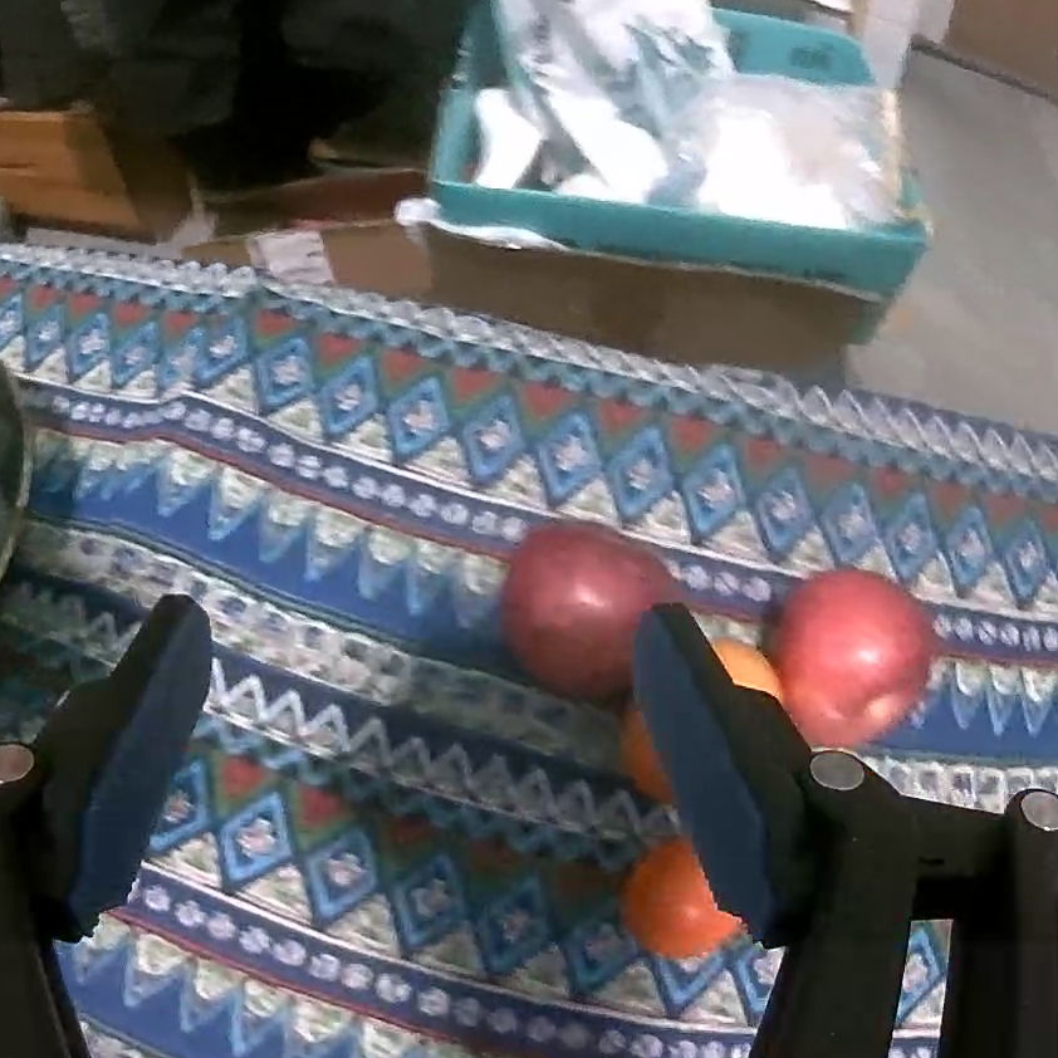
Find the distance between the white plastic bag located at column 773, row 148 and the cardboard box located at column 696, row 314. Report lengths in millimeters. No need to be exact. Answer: 134
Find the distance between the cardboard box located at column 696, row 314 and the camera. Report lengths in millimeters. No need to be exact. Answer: 534
